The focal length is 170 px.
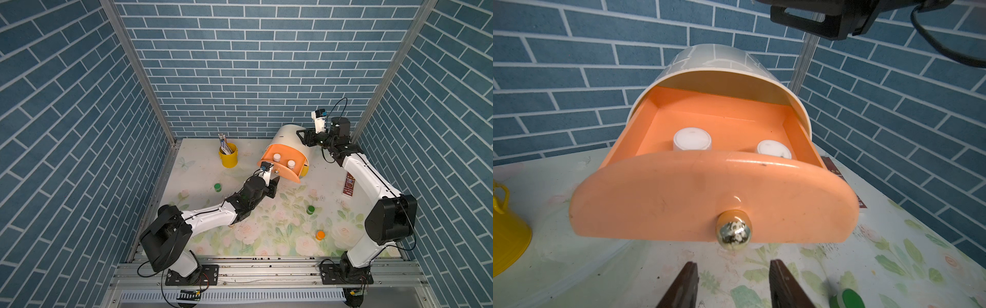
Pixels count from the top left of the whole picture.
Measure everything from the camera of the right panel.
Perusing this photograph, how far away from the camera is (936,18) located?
0.386 m

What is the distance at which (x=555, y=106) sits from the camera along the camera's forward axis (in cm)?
35.1

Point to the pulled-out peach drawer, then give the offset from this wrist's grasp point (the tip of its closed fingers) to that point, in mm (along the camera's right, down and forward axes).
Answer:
[714, 197], offset (-11, -34, 2)

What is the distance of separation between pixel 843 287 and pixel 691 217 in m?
0.324

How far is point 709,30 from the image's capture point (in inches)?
16.66

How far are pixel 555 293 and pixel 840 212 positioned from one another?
0.348 meters

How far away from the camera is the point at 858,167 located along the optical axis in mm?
589

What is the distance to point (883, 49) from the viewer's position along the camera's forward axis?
46.6 cm

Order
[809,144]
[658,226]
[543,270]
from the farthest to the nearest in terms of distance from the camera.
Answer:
[543,270]
[809,144]
[658,226]

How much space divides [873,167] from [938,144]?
15.3cm

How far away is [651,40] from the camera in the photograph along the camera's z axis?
37.3 centimetres

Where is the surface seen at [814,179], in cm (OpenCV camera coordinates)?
(4.4, 0.8, 9.4)

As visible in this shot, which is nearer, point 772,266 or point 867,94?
point 772,266

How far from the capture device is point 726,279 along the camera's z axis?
10.57 inches

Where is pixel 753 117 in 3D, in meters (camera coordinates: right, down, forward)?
(0.027, -0.060, 0.237)

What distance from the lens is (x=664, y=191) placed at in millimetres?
92

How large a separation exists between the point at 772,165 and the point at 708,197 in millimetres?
39

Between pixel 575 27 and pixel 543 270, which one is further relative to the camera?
pixel 575 27
